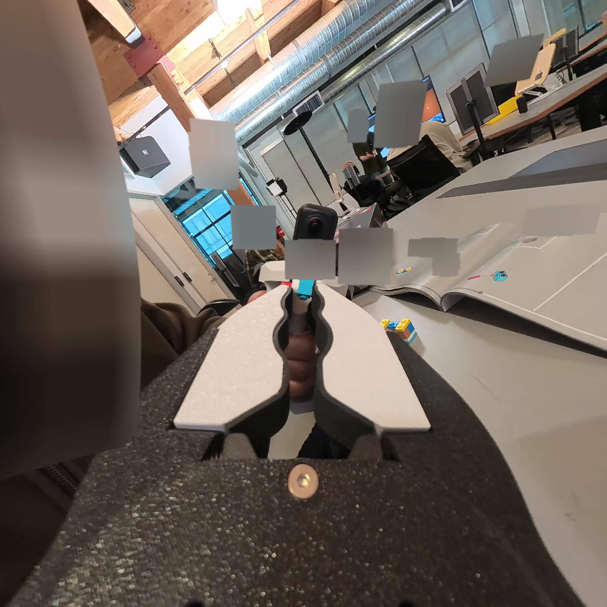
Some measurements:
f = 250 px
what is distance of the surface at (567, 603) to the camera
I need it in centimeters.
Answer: Its depth is about 4 centimeters.
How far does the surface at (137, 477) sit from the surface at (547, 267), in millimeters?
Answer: About 274 millimeters apart.
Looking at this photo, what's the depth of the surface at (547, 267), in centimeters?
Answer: 20 centimeters from the camera.
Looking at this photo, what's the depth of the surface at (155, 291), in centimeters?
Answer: About 286 centimeters.
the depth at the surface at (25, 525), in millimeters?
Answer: It's roughly 167 millimeters from the lens.
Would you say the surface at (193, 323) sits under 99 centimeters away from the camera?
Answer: yes
